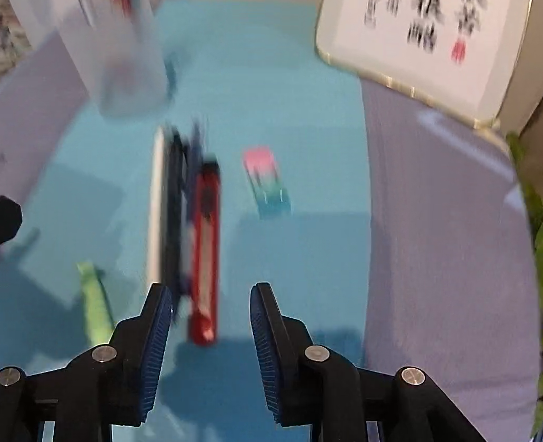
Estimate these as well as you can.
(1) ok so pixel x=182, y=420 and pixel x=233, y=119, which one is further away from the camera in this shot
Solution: Pixel x=233, y=119.
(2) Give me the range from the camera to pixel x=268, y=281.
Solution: 182 mm.
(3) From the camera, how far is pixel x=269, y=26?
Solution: 320 mm.
